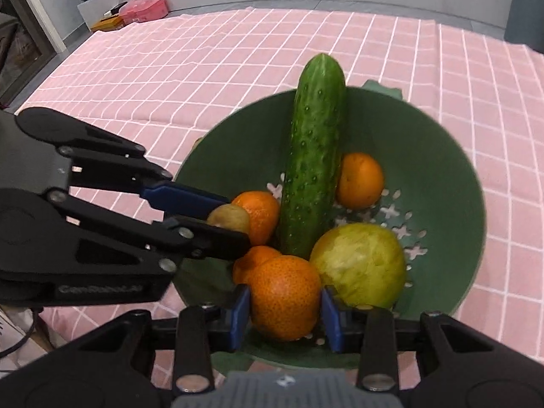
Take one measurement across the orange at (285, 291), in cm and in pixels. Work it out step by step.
Physical size ≈ 4.2 cm
Opposite edges: (281, 255), (291, 341)
Size in the image = sqrt((291 - 281)^2 + (341 - 255)^2) = 87 px
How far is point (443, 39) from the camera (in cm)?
37.8
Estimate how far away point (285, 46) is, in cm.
40.9
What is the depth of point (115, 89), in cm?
44.3
